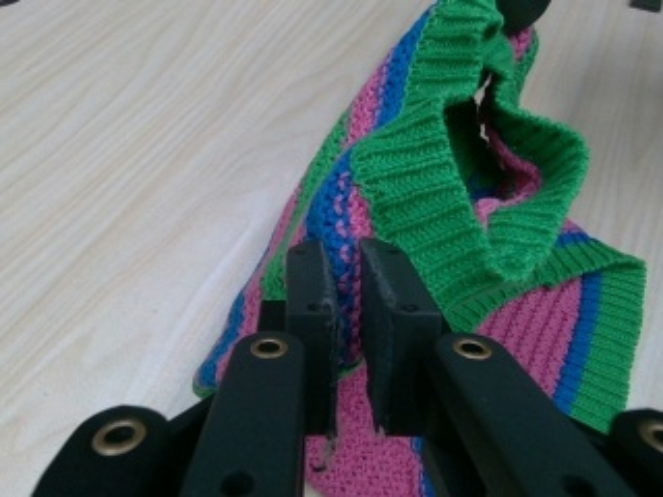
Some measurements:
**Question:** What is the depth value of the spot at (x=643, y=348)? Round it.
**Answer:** approx. 20 centimetres

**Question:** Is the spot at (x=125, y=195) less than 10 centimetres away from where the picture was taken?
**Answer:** no

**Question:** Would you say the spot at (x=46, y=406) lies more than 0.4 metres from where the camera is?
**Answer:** no

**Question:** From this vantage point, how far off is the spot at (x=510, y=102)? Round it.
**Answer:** approx. 16 centimetres

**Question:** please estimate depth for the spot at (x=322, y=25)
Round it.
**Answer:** approx. 31 centimetres

